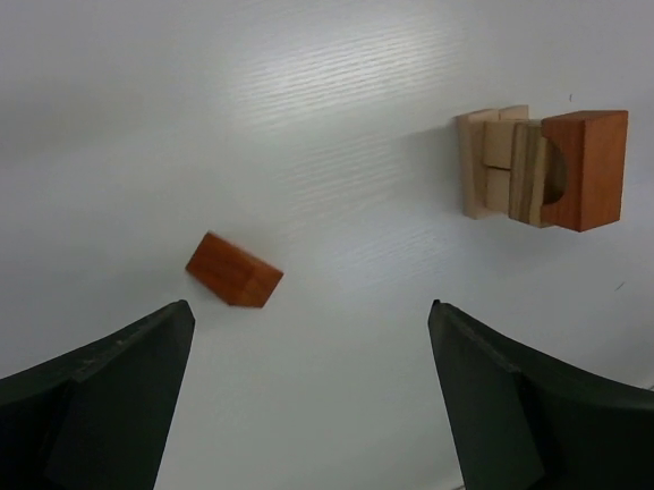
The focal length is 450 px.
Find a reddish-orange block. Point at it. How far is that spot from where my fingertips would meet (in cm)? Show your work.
Where the fingertips would meet: at (308, 312), depth: about 14.9 cm
Reddish-orange block: at (241, 279), depth: about 26.8 cm
Forward = object depth - fingertip depth = 26.8 - 14.9 = 11.9 cm
Right of the fingertips: about -4.5 cm
Down from the fingertips: about -0.5 cm
Distance = sqrt(forward^2 + right^2 + down^2) = sqrt(11.9^2 + (-4.5)^2 + (-0.5)^2) = 12.7 cm
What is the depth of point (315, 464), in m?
0.359
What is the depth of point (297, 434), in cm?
34.5
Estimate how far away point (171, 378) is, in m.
0.133
